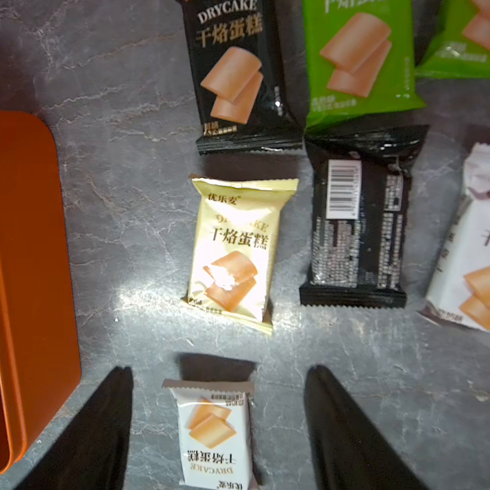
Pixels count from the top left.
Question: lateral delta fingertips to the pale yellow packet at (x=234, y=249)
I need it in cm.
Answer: Right by 0.9 centimetres.

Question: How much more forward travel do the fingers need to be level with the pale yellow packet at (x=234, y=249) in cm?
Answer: 8.3 centimetres.

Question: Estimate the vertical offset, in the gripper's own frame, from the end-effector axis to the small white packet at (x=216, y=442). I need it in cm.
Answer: Down by 12.6 centimetres.

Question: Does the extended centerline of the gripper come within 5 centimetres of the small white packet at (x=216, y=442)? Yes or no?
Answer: No.

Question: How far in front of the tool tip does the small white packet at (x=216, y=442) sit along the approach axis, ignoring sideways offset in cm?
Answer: 5.7 centimetres.

